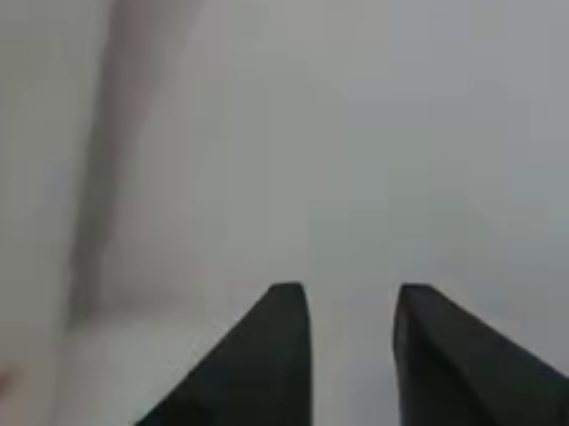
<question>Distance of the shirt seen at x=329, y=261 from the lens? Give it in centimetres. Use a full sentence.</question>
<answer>From where the picture was taken, the shirt seen at x=329, y=261 is about 17.5 cm away.</answer>
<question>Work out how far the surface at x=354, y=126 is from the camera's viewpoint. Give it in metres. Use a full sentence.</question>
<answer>The surface at x=354, y=126 sits 0.174 m from the camera.</answer>
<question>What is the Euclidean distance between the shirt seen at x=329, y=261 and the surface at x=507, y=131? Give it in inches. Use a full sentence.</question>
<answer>Measured in 3D, the distance from the shirt seen at x=329, y=261 to the surface at x=507, y=131 is 1.8 in.</answer>
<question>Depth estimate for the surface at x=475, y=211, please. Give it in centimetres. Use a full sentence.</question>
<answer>Relative to the camera, the surface at x=475, y=211 sits at a depth of 16.7 cm.</answer>
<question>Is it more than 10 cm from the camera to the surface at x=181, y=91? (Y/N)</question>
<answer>Y</answer>
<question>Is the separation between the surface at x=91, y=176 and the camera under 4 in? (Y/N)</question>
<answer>N</answer>
